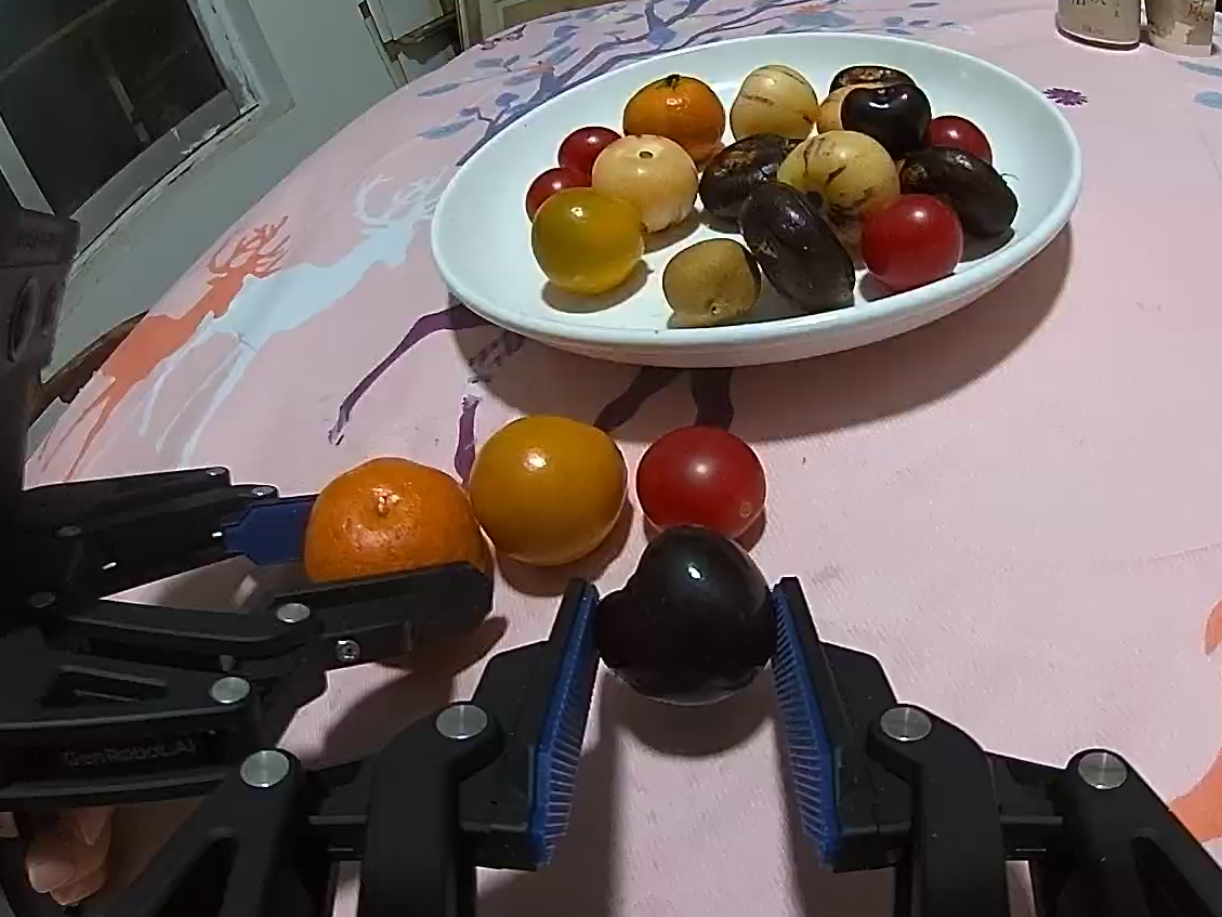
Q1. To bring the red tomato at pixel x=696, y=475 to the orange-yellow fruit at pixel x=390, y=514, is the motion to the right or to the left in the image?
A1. left

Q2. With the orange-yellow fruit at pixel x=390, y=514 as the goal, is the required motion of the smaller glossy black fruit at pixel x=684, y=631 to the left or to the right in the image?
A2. left

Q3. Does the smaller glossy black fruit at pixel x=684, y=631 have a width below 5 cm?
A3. yes

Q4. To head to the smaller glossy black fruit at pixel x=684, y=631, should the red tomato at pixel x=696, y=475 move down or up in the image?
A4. down

